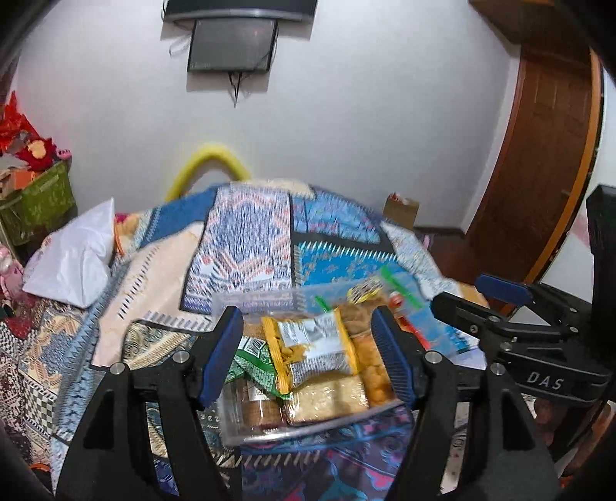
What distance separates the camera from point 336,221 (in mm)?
495

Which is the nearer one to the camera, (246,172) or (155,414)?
(155,414)

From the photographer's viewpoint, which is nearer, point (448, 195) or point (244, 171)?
point (244, 171)

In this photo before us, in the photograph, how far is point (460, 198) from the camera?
1.732 metres

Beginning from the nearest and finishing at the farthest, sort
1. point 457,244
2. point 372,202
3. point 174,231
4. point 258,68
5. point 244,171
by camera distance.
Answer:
point 174,231 < point 258,68 < point 244,171 < point 372,202 < point 457,244

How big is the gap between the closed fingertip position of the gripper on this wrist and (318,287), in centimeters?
14.4

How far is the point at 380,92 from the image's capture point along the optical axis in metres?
1.088

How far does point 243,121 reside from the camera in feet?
3.442

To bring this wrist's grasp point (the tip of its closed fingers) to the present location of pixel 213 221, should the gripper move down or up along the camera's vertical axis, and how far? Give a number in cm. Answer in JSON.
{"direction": "up", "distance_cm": 8.7}

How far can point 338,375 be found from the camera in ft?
0.650

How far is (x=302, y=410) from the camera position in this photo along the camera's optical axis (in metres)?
0.173

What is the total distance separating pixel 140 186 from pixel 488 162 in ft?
8.575

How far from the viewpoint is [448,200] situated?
1719 mm

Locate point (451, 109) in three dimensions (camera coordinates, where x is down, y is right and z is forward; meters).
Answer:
(-0.962, 0.990, 1.205)

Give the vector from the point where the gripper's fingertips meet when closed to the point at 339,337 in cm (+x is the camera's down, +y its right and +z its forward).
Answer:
(4.7, 2.9, 7.7)

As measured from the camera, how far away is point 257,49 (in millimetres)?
773

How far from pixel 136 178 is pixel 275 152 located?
0.820 metres

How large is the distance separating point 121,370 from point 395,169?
63.90 inches

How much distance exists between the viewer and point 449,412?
0.046m

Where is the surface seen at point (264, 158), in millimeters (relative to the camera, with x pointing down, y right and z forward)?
(-491, -238, 1205)

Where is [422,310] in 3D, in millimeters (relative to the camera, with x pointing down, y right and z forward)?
(102, 191, 353)

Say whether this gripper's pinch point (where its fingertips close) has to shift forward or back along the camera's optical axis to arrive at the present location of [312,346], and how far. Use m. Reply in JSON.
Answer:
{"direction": "forward", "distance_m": 0.053}

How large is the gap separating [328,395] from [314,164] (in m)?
1.270

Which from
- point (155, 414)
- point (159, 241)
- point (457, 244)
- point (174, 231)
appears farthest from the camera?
point (457, 244)

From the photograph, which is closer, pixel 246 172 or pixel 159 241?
pixel 159 241

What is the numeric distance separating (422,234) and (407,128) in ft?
2.231

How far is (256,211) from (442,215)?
1869mm
